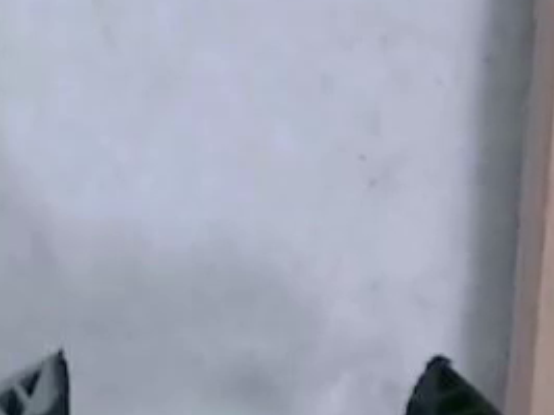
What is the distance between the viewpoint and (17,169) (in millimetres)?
148

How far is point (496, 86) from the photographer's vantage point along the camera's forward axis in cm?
15.6

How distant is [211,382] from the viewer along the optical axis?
0.492 ft

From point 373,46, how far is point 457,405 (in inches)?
2.40

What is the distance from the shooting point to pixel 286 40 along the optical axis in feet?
0.502

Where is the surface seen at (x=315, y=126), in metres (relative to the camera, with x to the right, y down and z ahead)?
(0.006, -0.013, 0.153)

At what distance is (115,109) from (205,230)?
0.024m

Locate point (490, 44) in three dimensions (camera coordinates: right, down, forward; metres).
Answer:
(0.033, -0.025, 0.156)

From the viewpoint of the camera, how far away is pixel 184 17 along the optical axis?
0.152m

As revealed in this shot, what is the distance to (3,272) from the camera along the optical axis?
0.147 metres

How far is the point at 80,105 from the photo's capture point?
15.0 cm

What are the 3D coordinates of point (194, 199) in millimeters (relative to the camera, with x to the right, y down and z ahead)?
(-13, -1, 151)

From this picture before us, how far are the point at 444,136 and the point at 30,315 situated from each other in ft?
0.236

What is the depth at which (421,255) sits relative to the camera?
0.505 ft

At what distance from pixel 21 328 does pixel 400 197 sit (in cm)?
6.4

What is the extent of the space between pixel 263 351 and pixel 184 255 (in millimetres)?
20

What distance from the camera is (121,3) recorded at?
151mm
